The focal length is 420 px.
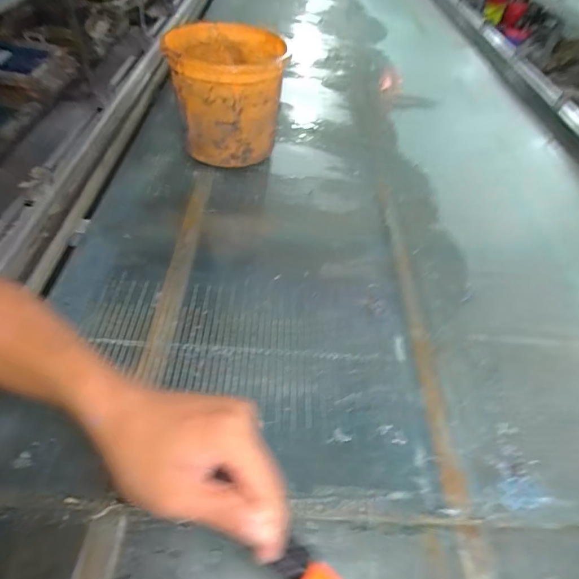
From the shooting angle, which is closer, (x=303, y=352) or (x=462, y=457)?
(x=462, y=457)

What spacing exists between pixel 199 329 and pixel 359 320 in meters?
0.25

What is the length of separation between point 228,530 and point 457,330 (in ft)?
1.75

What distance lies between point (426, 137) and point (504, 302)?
0.75 m

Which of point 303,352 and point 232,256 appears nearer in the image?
point 303,352

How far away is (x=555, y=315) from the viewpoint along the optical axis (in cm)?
70.0

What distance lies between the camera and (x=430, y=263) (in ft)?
2.54

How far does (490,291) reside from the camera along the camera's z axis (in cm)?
72.6

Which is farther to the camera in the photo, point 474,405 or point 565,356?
point 565,356

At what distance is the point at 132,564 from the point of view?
1.388ft

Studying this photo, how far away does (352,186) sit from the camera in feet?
3.12

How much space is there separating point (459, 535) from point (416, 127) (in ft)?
3.81

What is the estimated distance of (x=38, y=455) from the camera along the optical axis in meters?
0.49

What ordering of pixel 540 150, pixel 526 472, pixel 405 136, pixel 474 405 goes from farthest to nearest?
pixel 405 136
pixel 540 150
pixel 474 405
pixel 526 472

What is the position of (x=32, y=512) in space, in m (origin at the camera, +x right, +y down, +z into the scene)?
(-0.273, 0.237, 0.445)

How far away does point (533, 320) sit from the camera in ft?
2.26

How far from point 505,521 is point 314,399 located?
0.26 metres

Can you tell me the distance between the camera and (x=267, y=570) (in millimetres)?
426

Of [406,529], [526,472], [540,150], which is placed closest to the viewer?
[406,529]

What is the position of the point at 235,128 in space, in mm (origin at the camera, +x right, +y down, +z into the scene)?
(-113, -336, 876)

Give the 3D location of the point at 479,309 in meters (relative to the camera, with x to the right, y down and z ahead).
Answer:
(0.318, 0.033, 0.700)

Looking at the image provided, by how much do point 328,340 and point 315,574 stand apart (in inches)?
14.61

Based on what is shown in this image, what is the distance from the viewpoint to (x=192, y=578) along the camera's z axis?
418 mm
